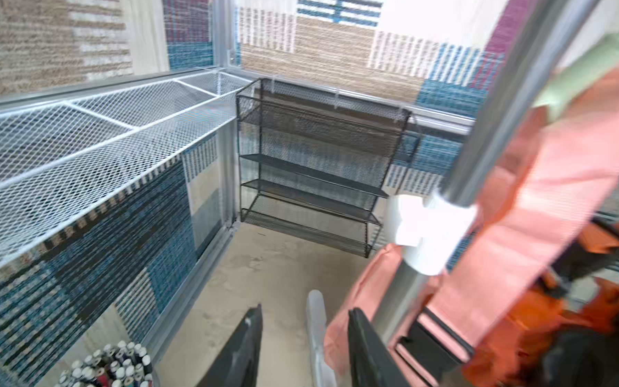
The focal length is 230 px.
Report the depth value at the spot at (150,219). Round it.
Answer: 16 inches
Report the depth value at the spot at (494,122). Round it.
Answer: 4 inches
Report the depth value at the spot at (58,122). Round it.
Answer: 8 inches
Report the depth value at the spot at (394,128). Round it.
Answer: 18 inches
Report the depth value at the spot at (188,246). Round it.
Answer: 21 inches
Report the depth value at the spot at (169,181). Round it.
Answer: 17 inches
